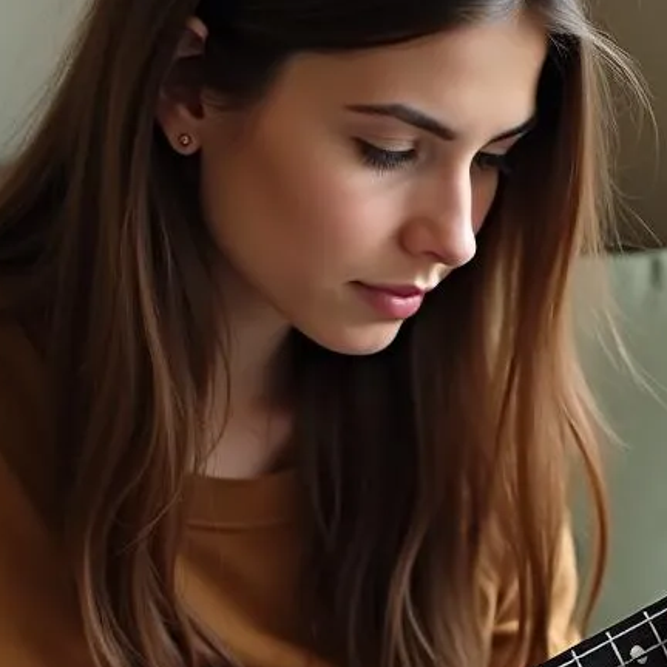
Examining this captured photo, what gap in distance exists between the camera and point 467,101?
1.23 meters

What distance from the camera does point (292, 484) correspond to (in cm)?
140

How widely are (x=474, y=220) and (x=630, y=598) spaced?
490 millimetres

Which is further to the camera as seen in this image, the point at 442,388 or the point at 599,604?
the point at 599,604

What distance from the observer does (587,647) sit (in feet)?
4.12

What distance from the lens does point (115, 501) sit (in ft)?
4.24

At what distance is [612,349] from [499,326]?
15.7 inches

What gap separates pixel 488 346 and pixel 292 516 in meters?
0.16

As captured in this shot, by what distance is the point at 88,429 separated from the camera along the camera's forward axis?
1295mm

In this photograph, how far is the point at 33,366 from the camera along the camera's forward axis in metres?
1.33

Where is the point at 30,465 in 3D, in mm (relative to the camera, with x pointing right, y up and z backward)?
(-174, -76, -1318)

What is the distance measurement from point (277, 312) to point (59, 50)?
84cm

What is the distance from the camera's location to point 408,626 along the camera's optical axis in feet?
4.52

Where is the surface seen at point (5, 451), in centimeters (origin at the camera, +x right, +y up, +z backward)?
(-19, -7, -131)

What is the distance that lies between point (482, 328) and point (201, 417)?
193 millimetres

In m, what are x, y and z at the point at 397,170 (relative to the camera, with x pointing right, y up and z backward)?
(0.03, 0.09, -1.25)

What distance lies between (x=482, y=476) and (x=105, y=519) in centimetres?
26

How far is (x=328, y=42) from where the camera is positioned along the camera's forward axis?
123 cm

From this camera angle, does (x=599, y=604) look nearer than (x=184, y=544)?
No

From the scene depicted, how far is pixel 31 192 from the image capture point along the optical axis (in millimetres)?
1367

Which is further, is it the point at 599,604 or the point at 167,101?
the point at 599,604
